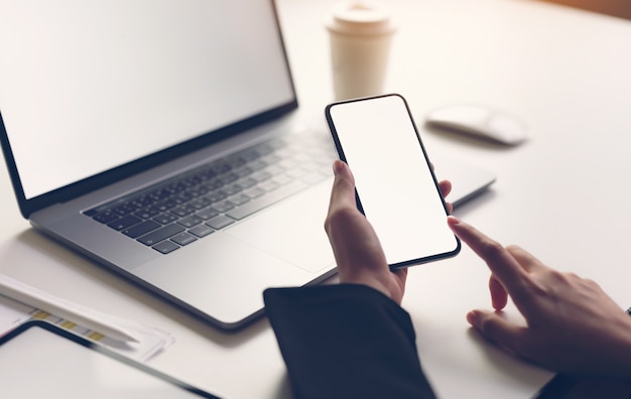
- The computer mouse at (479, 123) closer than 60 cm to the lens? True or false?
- false
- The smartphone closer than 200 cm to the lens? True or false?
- true
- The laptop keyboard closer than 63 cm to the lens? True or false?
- false
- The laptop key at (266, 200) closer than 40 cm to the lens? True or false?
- false
